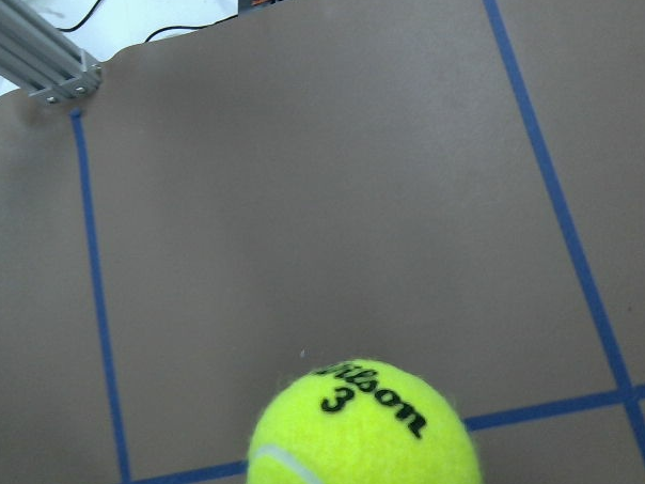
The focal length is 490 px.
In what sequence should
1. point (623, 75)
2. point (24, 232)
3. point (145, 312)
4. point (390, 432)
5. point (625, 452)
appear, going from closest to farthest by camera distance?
point (390, 432), point (625, 452), point (623, 75), point (145, 312), point (24, 232)

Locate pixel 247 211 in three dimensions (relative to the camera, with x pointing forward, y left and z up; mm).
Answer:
(460, 70, 29)

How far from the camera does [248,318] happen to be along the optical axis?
442mm

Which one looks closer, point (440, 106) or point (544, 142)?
point (544, 142)

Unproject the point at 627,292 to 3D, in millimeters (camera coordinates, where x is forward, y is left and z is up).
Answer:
(370, -228, -38)

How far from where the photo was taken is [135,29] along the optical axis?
2.163 ft

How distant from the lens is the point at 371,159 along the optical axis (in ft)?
1.43

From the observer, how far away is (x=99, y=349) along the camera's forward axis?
475mm

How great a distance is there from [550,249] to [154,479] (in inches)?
15.43

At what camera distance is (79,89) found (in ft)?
1.68

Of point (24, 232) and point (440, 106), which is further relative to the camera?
point (24, 232)

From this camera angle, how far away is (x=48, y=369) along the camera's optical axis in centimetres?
48.7

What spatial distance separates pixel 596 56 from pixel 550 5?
0.06m

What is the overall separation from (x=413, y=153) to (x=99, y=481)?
41.4 centimetres

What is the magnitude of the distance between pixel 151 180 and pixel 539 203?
1.180 ft

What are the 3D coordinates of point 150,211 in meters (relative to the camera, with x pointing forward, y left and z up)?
(0.486, 0.171, 0.031)

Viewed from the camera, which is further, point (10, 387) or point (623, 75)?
point (10, 387)

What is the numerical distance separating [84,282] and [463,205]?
0.37m

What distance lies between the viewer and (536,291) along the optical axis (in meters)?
0.39

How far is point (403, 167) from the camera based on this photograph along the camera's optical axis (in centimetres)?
42.8

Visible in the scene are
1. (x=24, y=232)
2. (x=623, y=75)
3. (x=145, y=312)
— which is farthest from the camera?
(x=24, y=232)

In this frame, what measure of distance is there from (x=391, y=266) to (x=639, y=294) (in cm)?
18.5

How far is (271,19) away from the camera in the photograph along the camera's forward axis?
485mm
